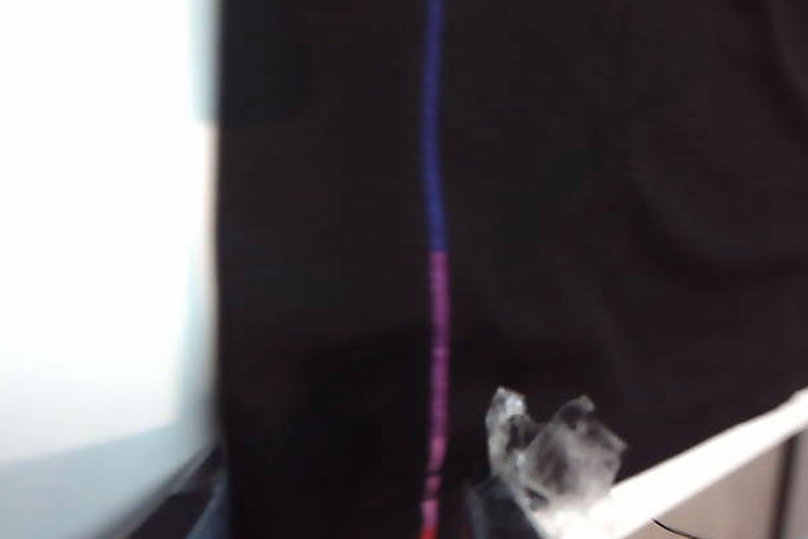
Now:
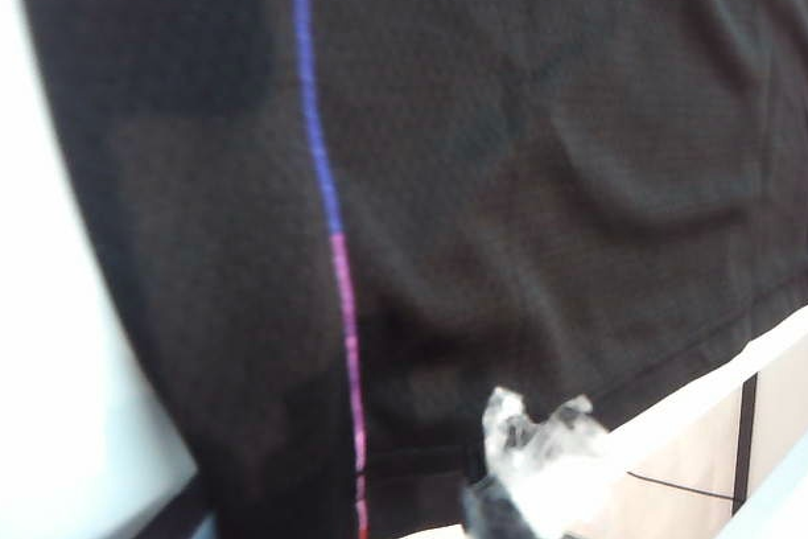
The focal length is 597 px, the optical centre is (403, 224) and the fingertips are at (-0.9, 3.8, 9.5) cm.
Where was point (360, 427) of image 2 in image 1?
[440, 433]
